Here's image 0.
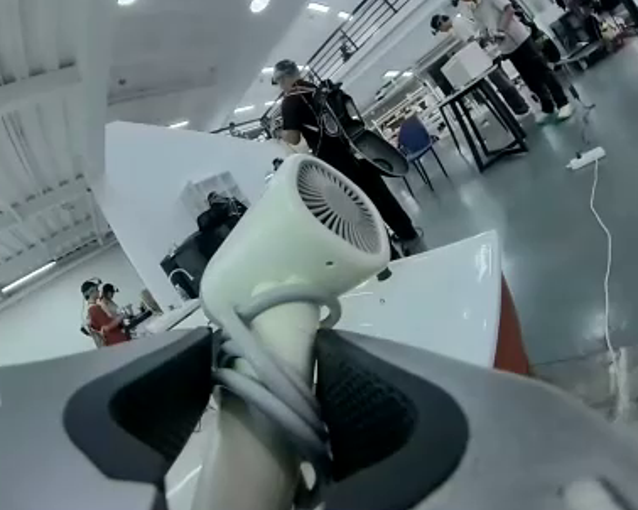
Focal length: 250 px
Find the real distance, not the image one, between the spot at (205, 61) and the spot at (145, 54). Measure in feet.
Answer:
about 6.2 feet
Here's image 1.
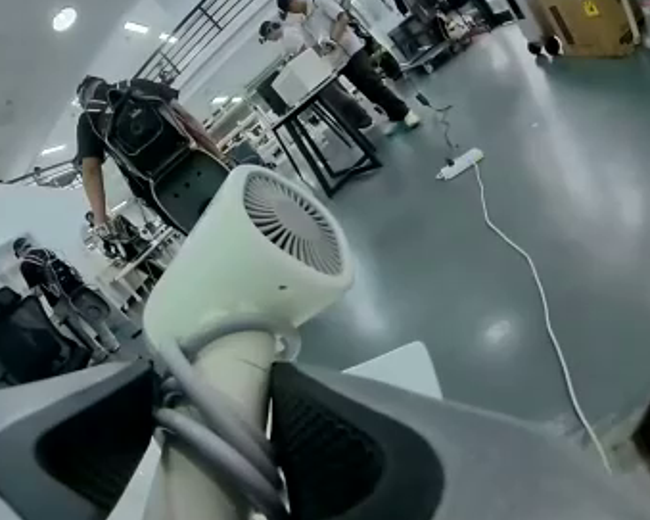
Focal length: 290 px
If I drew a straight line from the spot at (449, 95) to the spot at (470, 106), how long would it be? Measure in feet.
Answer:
about 1.8 feet
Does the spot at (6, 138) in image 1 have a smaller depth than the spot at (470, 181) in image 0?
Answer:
no
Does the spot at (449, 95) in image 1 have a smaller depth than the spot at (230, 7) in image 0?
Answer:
yes
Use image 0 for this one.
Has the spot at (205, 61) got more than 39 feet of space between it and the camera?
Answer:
no
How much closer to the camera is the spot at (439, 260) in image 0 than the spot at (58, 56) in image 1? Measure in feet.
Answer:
9.3 feet
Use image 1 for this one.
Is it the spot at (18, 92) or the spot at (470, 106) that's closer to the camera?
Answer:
the spot at (470, 106)
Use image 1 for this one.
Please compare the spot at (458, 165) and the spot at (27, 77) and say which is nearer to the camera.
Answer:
the spot at (458, 165)
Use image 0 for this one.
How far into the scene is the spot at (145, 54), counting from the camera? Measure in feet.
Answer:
about 12.6 feet
